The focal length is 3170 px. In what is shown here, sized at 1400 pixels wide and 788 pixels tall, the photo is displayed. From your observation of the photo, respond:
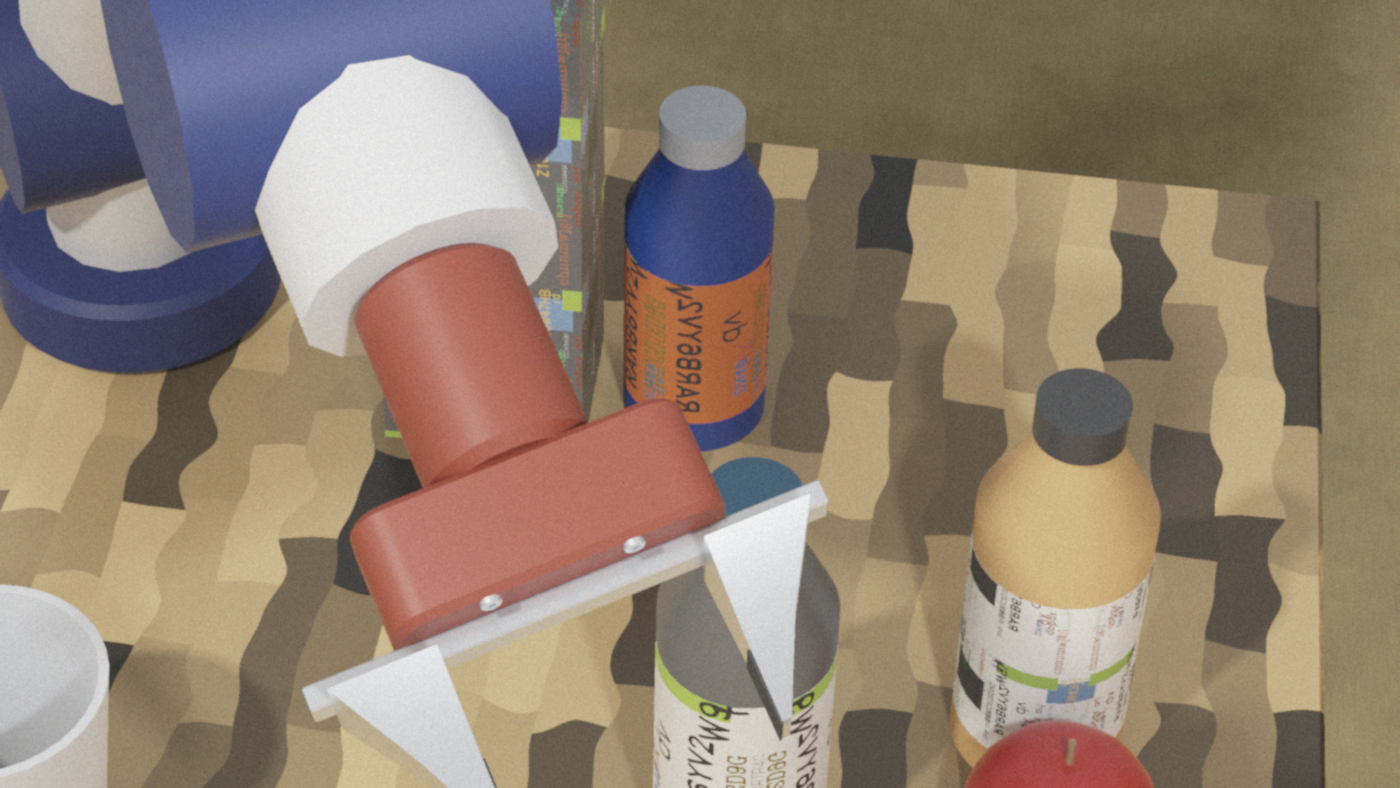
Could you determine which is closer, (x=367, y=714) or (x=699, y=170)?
(x=367, y=714)

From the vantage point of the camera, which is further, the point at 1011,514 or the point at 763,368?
the point at 763,368

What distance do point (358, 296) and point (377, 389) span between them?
47.4 cm

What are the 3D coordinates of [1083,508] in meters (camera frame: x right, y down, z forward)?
(0.119, 0.036, 0.983)

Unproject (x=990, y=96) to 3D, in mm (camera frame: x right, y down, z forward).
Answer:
(209, -214, 2277)

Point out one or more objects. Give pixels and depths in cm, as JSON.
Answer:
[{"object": "bottle", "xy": [699, 270], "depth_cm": 111.2}]

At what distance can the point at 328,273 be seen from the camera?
0.711m

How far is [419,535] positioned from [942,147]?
1.573m

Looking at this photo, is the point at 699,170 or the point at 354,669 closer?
the point at 354,669

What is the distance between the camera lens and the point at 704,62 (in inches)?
90.45

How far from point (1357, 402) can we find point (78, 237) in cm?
110.3

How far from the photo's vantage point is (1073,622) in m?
1.005

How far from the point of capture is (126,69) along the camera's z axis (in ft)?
2.510

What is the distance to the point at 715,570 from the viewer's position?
0.699 metres

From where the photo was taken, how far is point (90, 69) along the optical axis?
1.105 meters

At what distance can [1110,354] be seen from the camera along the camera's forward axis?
1219 mm

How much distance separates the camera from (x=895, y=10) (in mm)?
2346

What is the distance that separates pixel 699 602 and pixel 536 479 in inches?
10.21
